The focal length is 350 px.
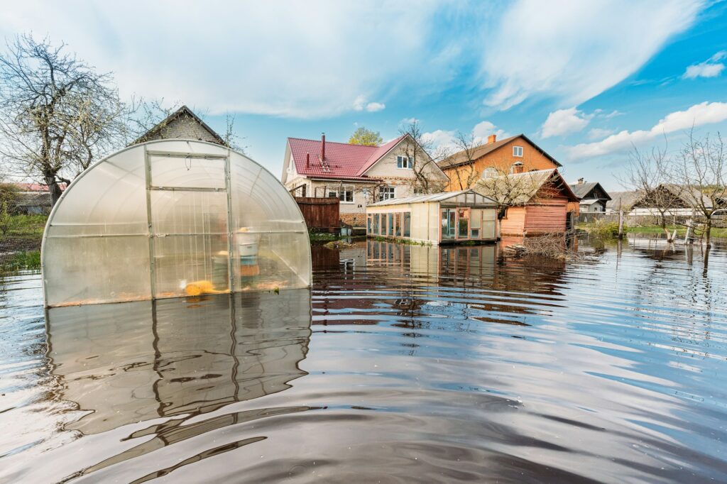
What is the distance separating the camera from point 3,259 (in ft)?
40.5

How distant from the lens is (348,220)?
88.4 feet

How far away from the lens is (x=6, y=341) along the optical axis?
4.72 m

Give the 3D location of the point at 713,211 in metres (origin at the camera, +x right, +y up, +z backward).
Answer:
(12.26, 1.08, -12.09)

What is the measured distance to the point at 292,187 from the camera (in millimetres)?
32594

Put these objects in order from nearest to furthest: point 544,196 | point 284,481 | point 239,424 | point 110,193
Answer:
point 284,481 → point 239,424 → point 110,193 → point 544,196

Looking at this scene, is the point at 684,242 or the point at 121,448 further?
the point at 684,242

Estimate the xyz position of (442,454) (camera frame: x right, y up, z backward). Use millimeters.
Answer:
(588, -1581, -2568)

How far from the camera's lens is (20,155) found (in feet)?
45.3

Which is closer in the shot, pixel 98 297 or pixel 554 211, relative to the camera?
pixel 98 297

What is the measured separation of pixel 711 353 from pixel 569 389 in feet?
7.98

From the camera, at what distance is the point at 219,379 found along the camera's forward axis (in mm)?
3619

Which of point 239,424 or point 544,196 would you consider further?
point 544,196

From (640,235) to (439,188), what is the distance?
15.8 m

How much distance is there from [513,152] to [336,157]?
2071 cm

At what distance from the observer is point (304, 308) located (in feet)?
20.9

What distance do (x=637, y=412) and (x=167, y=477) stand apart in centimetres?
384

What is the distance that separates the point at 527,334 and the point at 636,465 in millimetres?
2572

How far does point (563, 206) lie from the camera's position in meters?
27.0

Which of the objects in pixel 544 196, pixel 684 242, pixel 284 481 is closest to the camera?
pixel 284 481

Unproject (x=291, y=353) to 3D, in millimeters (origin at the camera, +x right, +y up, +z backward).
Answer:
(-903, -1393, -4332)

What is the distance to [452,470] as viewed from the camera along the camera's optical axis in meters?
2.41

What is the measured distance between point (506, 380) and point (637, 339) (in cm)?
256
